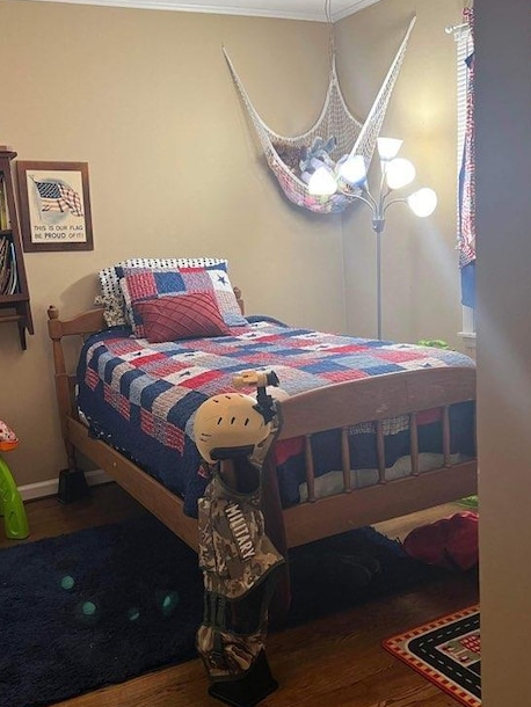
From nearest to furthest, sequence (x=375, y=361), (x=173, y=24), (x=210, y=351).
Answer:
(x=375, y=361)
(x=210, y=351)
(x=173, y=24)

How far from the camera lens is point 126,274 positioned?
12.9 ft

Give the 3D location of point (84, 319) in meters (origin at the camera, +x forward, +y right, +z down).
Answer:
(3.95, -0.92, -0.17)

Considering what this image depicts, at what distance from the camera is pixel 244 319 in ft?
13.4

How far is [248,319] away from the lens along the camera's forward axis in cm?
426

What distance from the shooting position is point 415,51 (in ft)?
13.2

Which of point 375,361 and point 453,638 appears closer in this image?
point 453,638

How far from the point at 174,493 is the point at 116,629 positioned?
0.48m

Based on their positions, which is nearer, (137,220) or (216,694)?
(216,694)

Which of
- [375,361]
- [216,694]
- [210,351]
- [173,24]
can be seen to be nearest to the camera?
[216,694]

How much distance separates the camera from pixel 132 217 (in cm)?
414

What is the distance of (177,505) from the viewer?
2518mm

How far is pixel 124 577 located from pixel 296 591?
675 millimetres

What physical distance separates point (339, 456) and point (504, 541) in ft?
4.87

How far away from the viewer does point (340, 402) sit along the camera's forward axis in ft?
7.77

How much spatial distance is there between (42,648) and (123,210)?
2.39m

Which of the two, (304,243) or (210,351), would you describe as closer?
(210,351)

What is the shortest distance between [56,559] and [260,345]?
4.13 feet

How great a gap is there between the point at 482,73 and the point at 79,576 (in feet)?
8.32

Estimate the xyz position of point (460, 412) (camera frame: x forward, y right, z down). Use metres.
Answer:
(2.68, 0.67, 0.20)

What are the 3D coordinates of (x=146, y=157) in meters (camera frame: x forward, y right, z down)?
(4.15, -0.63, -1.04)

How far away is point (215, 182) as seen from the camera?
4.36 meters

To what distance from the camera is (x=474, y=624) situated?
2.45m
